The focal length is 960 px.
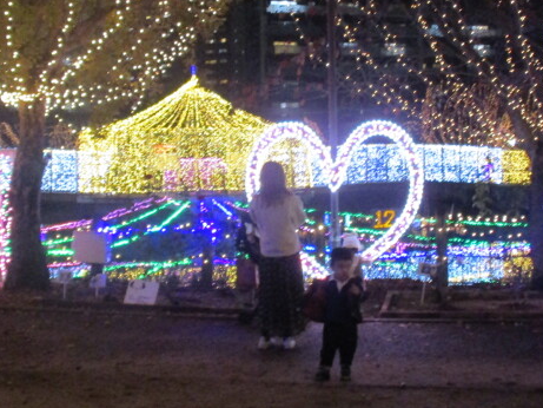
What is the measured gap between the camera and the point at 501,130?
2094 centimetres

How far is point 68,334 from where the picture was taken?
9.99 meters

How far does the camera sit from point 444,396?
7.18 m

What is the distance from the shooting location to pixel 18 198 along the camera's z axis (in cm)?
1319

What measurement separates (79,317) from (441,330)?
4073 millimetres

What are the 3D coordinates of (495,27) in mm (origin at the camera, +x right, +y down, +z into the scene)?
(3009, -2367, 12847)

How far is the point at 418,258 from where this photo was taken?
1535 cm

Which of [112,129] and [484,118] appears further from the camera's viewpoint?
[112,129]

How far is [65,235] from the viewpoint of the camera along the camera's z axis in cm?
1895

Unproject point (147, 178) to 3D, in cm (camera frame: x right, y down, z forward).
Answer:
(-311, -65, 2432)

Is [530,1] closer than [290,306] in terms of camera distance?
No

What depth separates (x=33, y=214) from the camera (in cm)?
1325

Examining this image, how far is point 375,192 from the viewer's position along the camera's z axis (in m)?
25.3

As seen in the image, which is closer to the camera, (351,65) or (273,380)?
(273,380)

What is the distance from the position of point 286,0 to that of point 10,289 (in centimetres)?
634

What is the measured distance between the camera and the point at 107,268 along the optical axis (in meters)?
14.5

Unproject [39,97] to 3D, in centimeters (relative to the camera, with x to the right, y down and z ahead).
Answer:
(-315, -145, 1308)

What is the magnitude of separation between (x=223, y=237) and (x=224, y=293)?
4.71 feet

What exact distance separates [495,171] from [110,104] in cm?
1530

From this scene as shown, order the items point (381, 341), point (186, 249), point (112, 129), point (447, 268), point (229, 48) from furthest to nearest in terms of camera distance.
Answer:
point (229, 48)
point (112, 129)
point (186, 249)
point (447, 268)
point (381, 341)

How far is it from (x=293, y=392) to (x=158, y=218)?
8.96 metres

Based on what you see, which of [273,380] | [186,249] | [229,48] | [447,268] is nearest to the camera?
[273,380]

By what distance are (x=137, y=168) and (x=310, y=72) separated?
9847 millimetres
